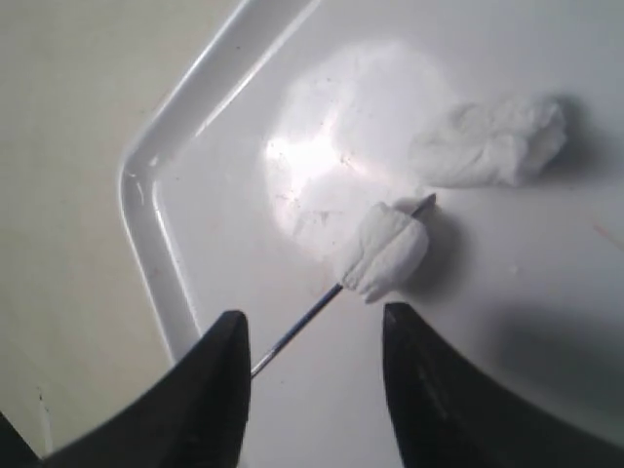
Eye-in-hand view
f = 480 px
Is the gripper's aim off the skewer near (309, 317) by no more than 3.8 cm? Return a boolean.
True
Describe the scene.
A shiny white tray with a raised rim sits on a dull beige surface. In it are two soft-looking white lumps, one of them with a thin dark stick through it. Two dark gripper fingers reach in from the bottom of the view.
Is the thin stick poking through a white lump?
Yes, it is.
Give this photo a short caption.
White lumps and a thin stick in a tray
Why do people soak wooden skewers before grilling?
Soaking them in water helps keep them from burning over the heat.
